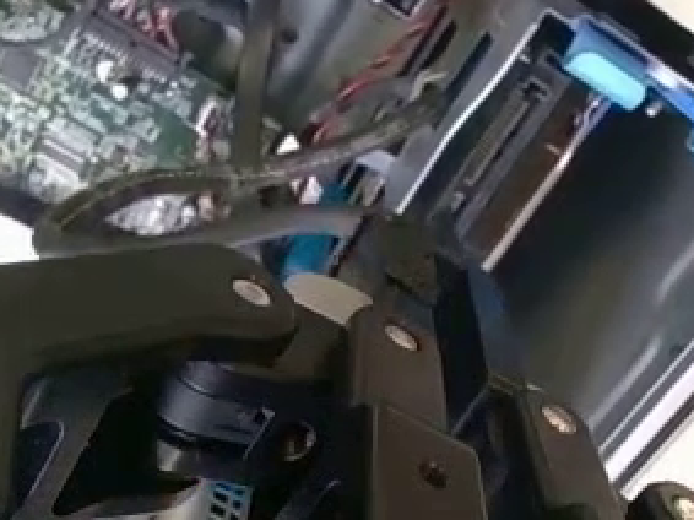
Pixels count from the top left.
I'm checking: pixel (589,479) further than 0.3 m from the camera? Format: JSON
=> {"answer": false}
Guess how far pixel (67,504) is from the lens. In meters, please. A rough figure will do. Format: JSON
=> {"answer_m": 0.10}
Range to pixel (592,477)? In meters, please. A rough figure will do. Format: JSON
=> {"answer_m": 0.11}
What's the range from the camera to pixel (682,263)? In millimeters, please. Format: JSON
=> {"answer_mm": 237}
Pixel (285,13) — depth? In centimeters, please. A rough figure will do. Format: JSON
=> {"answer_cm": 33}
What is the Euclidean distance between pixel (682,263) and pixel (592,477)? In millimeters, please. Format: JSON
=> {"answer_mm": 139}
